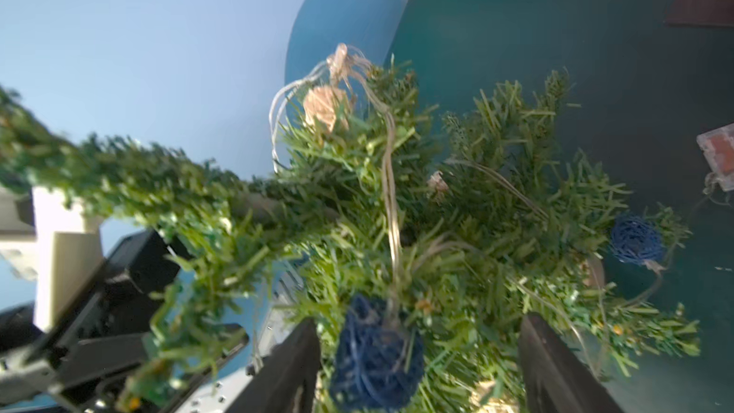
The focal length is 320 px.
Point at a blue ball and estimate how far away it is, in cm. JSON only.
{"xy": [375, 380], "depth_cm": 8.8}
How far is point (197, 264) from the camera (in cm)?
11.0
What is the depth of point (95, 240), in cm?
20.3
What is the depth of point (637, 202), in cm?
33.0
